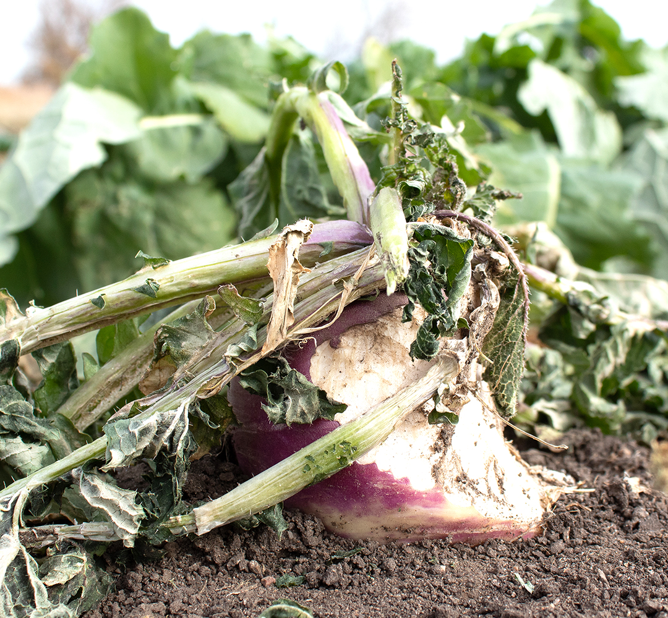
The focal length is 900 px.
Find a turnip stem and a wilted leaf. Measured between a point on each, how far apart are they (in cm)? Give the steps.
Turnip stem: at (314, 458), depth ≈ 30.7 cm
Wilted leaf: at (284, 279), depth ≈ 29.9 cm
Offset across the image ≈ 6.2 cm
Depth offset = 30.7 − 29.9 = 0.8 cm
Distance = √(offset across the image² + depth offset²) = √(6.2² + 0.8²) = 6.3 cm
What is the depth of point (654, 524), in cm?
34.4
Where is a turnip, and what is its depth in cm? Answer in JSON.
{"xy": [415, 452], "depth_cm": 32.4}
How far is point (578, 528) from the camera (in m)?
0.34
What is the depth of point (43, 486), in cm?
31.1
